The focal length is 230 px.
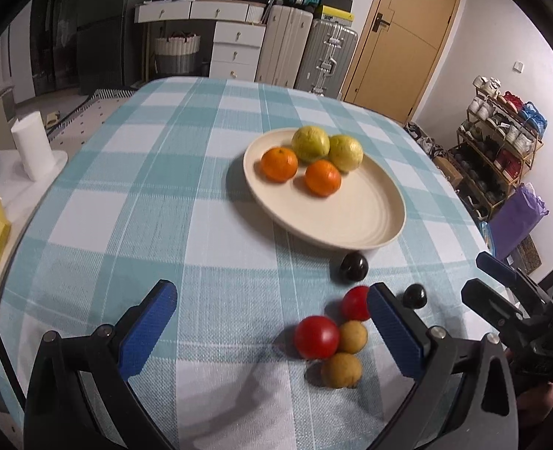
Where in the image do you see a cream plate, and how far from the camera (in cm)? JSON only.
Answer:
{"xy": [363, 214], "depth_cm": 25.3}

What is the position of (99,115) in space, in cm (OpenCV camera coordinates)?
(-118.1, -71.7, 104.3)

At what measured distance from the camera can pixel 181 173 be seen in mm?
232

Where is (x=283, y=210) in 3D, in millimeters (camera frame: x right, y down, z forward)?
(7, -14, 225)

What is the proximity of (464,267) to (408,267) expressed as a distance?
0.135m

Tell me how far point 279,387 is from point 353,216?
0.621 feet

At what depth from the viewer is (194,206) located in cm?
20.8

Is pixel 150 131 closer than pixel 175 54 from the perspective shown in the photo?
Yes

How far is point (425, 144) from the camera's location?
1.699 m

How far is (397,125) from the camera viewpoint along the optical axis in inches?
21.79

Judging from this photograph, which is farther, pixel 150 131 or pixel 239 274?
pixel 150 131

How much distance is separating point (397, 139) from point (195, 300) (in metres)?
0.541

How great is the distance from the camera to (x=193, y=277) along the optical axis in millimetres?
165

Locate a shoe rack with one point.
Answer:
[502, 143]

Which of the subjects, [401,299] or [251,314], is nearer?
[251,314]

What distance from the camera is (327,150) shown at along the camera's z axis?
263 millimetres

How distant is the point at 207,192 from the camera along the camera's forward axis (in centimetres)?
22.3

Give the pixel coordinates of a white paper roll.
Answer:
[33,147]

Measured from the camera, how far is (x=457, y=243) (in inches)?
10.89

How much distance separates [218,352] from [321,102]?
0.539 metres
